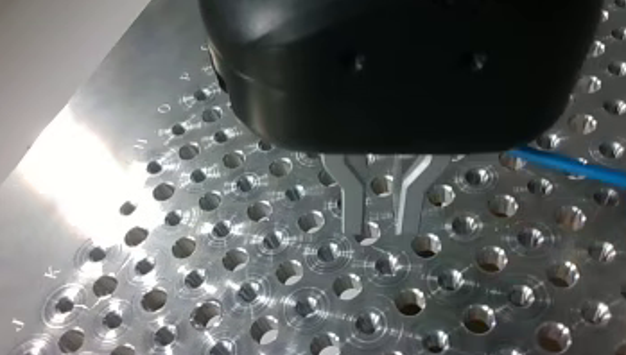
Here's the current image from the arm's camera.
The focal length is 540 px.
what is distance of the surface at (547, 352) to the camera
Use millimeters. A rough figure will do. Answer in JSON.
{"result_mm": 145}
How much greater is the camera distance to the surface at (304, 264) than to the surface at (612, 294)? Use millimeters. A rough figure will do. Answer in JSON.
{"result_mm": 27}
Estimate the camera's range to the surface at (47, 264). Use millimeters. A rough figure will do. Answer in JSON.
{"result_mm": 200}
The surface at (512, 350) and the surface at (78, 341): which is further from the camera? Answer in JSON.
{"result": "surface at (78, 341)"}
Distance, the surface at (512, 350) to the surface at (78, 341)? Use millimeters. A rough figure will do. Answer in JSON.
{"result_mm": 134}
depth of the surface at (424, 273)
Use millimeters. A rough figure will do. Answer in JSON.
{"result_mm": 167}
